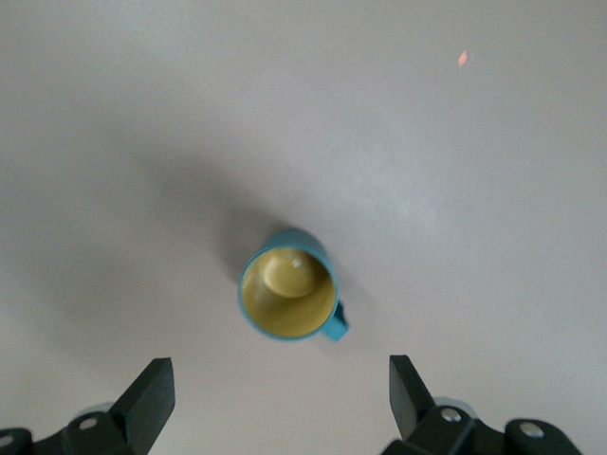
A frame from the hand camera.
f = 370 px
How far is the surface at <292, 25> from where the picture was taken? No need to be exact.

34cm

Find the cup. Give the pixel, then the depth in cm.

<286, 296>, 36cm

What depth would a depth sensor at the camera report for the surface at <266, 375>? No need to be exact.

40cm

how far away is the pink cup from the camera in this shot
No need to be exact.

not in the image

